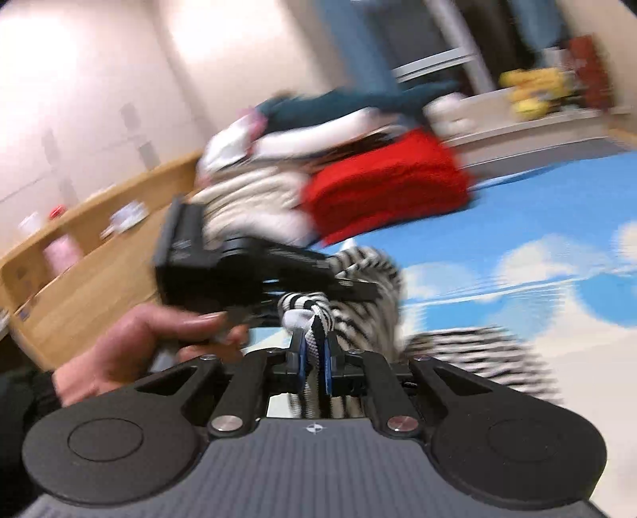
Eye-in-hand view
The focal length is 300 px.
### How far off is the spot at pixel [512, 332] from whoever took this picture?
37.9cm.

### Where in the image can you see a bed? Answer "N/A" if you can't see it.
[518, 239]

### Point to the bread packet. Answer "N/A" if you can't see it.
N/A

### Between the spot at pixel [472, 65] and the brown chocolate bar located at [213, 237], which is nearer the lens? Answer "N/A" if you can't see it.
N/A

